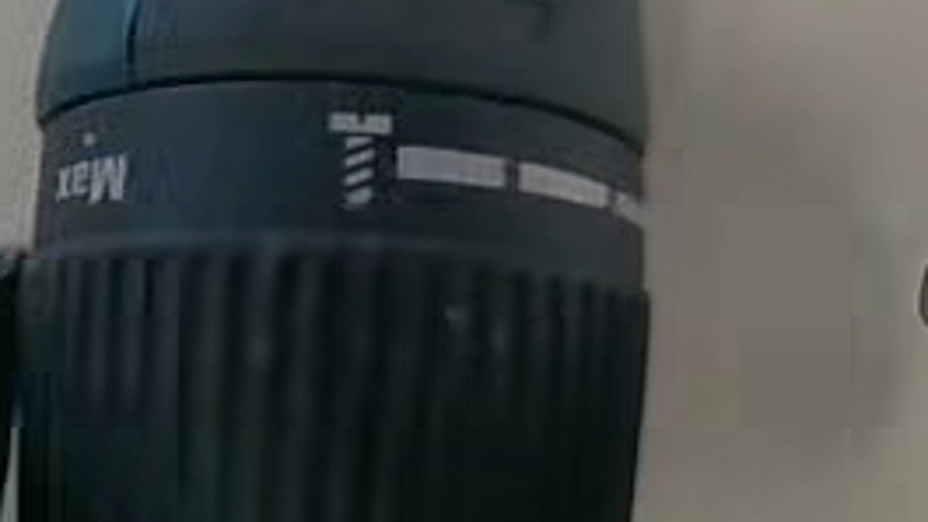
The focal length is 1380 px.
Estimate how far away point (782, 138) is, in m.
0.10
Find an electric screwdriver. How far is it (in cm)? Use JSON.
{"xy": [337, 306], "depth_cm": 7.6}
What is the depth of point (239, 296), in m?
0.08
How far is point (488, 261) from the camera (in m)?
0.08
